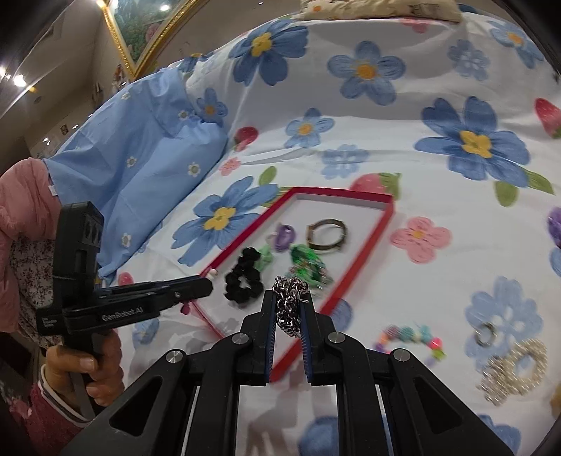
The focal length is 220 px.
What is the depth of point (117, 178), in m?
0.590
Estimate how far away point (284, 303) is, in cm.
11.9
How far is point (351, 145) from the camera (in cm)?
44.1
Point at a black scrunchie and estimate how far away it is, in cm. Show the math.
Pixel: (244, 268)
Opposite edges: (244, 248), (244, 303)
Apparent size = 303 - 248 = 55 px
Real size ≈ 7.8 cm
Depth = focal length × real size / apparent size = 220 × 7.8 / 55 = 31.2 cm
